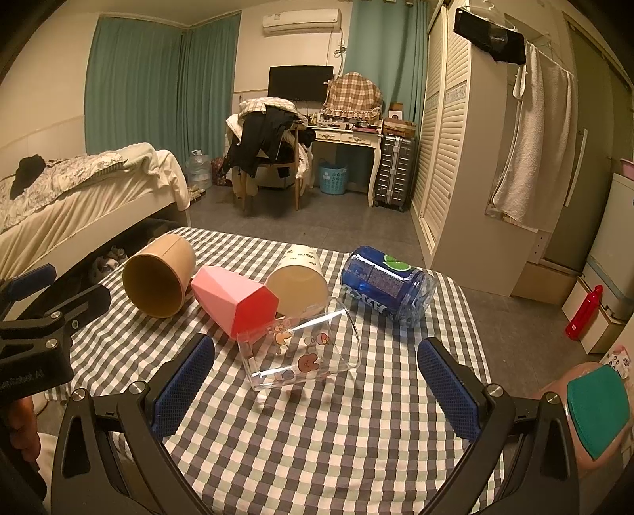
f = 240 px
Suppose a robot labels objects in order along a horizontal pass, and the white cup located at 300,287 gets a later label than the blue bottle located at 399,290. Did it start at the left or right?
right
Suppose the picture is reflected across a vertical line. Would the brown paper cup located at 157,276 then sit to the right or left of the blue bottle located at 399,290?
right
